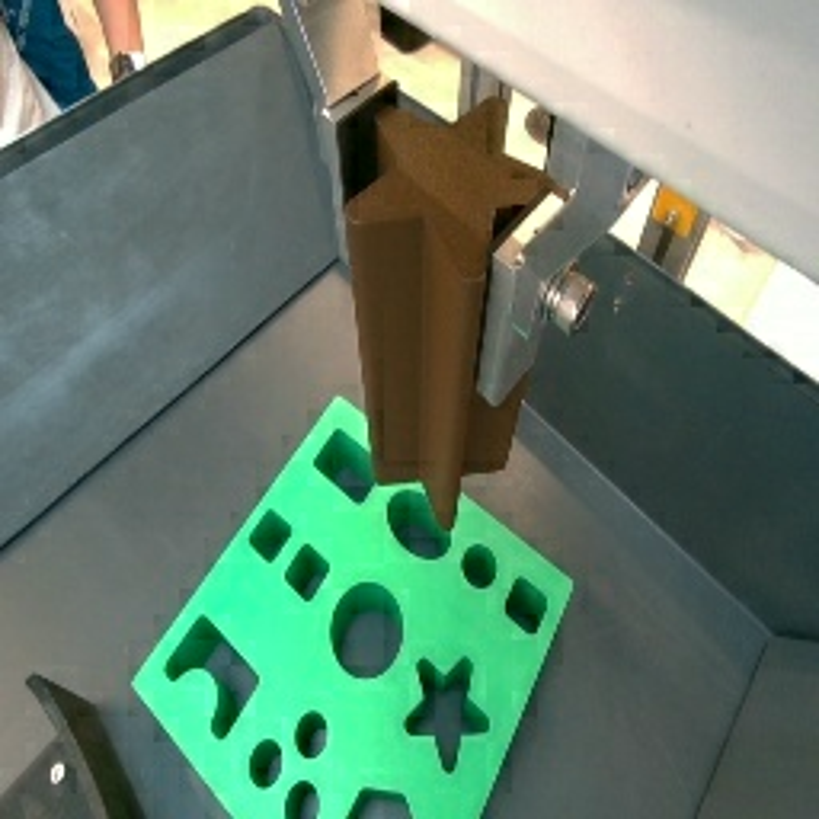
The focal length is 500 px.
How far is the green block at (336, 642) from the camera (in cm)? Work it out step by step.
True span ≈ 23.1 cm
Edge pixels: (222, 560), (502, 762)
Span in pixels = sqrt((502 - 222)^2 + (762 - 560)^2) = 345 px
Distance from the camera = focal length * true span / span in pixels = 500 * 23.1 / 345 = 33.5 cm
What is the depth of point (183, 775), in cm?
36.7
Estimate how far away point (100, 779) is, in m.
0.326
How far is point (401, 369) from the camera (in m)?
0.151
